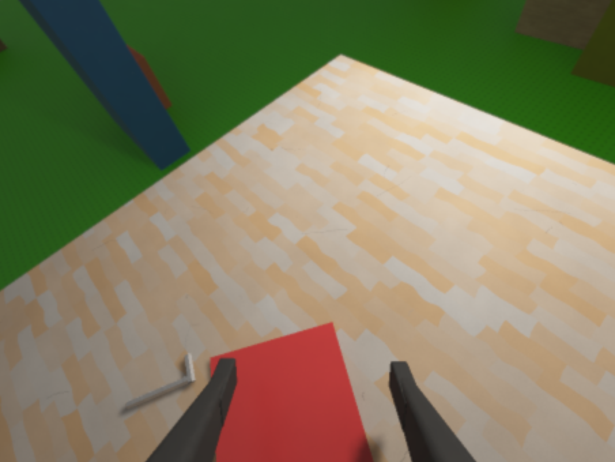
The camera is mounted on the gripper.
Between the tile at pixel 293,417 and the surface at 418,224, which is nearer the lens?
tile at pixel 293,417
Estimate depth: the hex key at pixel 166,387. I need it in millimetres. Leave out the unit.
188
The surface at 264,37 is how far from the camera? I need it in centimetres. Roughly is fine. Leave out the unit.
174
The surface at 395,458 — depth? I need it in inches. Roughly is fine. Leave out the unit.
6
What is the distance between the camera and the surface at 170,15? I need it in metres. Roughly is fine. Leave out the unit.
2.10
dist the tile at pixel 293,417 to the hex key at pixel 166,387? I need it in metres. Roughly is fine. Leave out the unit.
0.08
